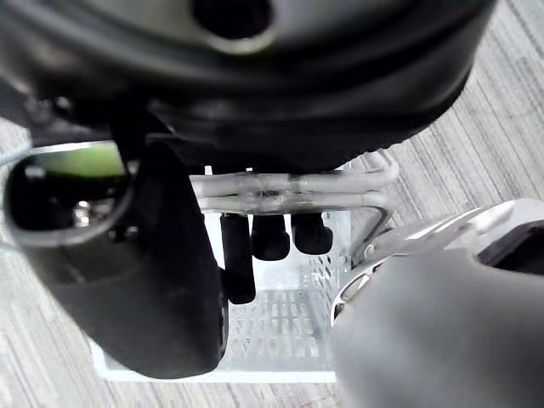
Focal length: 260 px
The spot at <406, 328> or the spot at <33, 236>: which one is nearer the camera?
The spot at <33, 236>.
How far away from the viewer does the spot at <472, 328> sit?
4.3 in.
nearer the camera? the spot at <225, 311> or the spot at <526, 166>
The spot at <225, 311>.
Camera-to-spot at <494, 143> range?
24.0 in.
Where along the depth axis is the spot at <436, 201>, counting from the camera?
24.8 in.
